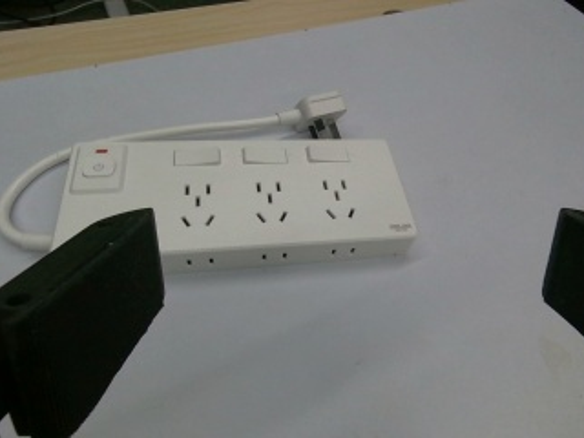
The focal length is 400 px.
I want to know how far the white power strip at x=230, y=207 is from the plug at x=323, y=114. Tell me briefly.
Close to 104 mm.
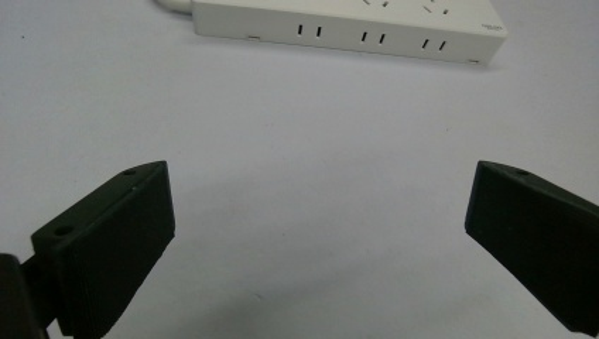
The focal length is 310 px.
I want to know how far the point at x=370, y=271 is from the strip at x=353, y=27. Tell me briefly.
Close to 154 mm.
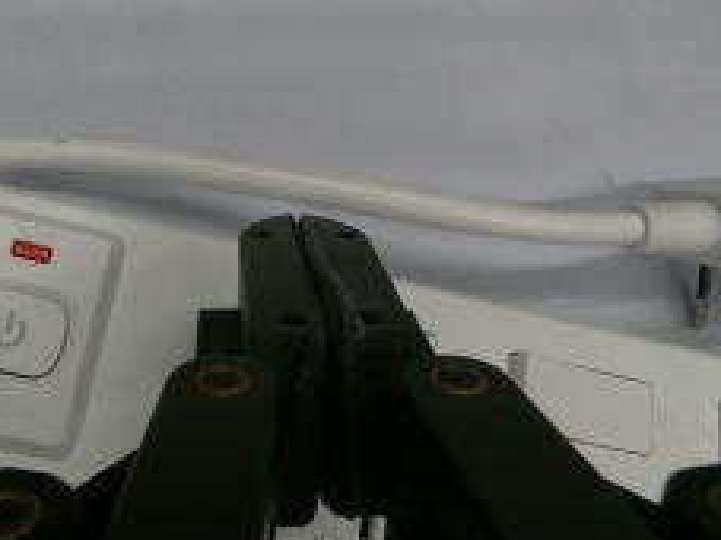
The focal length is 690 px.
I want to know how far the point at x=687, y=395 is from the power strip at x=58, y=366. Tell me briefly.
Close to 116 mm.
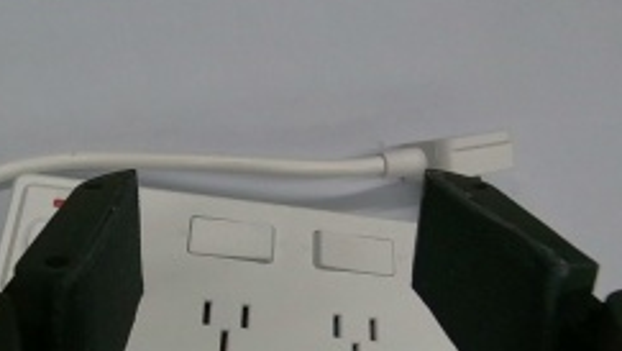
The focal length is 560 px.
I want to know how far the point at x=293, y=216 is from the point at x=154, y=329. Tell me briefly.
Close to 62 mm.
